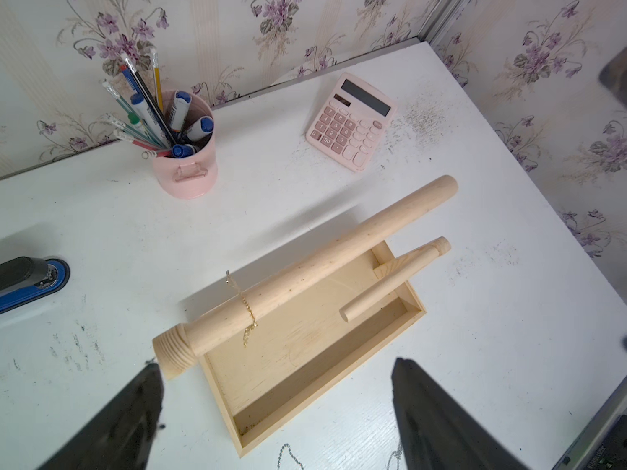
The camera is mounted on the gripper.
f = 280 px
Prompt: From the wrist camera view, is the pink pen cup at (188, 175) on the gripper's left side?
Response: yes

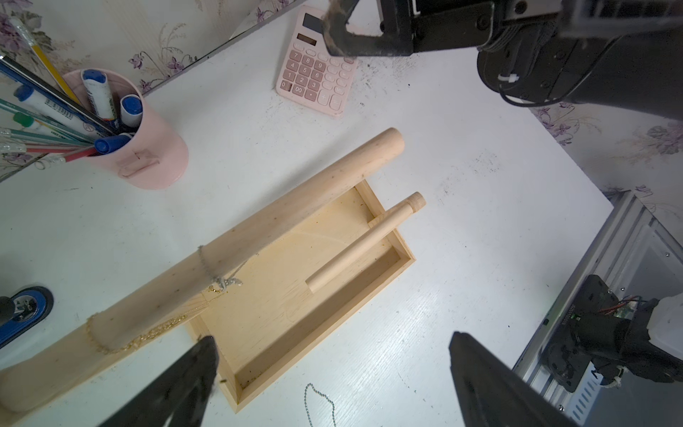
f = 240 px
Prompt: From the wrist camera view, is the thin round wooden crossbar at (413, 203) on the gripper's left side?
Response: no

